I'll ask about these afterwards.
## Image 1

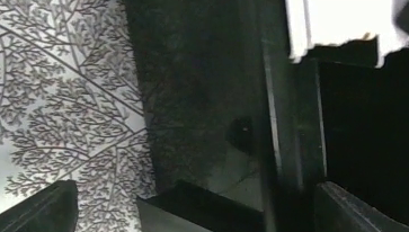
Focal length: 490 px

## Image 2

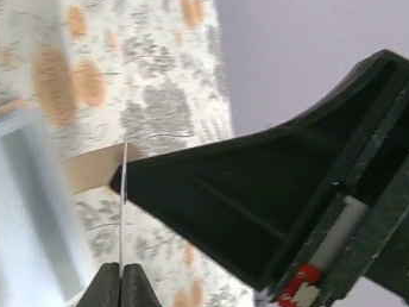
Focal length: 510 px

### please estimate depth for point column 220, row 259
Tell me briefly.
Somewhere near 20.8 cm.

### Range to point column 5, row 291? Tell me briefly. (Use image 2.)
21.2 cm from the camera.

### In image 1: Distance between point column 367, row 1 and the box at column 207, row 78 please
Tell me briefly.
Best guess: 4.8 cm.

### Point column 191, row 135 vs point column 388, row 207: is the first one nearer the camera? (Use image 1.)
yep

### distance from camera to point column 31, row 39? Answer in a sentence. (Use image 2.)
The camera is 27.4 cm from point column 31, row 39.

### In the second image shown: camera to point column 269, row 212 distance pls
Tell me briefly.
About 20.8 cm from the camera.

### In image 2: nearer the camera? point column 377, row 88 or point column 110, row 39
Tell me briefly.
point column 377, row 88

